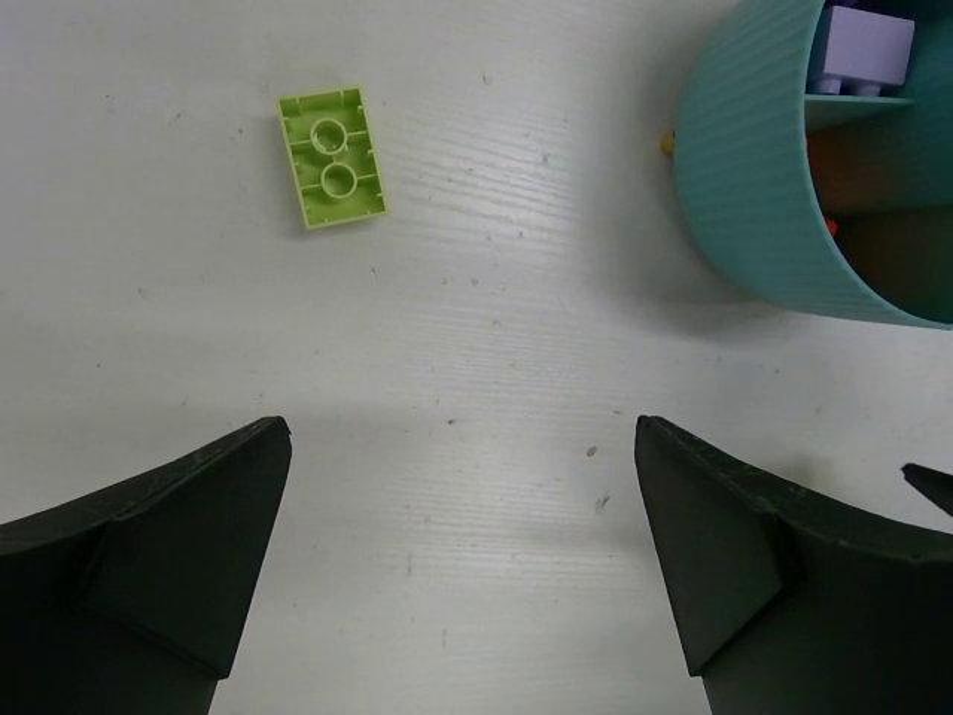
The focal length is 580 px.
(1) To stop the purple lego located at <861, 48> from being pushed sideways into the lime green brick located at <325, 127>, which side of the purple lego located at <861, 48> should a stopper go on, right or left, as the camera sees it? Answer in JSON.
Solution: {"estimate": "left"}
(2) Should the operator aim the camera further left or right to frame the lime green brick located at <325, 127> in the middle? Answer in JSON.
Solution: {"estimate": "left"}
